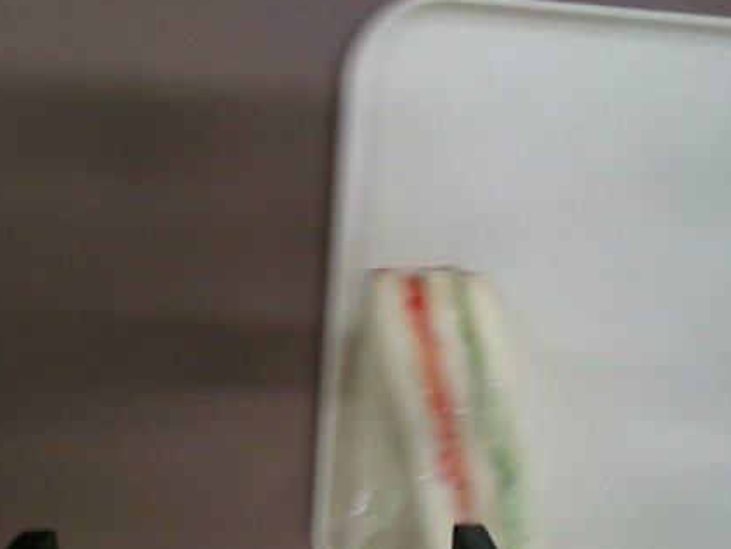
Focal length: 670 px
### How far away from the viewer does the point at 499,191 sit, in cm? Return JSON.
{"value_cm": 27.6}

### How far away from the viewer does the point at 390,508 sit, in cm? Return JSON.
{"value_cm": 27.2}

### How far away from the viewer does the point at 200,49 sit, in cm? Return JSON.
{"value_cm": 25.8}

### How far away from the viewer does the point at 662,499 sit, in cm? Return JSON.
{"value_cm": 32.0}

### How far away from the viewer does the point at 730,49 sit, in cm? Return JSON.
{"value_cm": 26.2}

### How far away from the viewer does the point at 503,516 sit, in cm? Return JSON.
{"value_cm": 23.8}

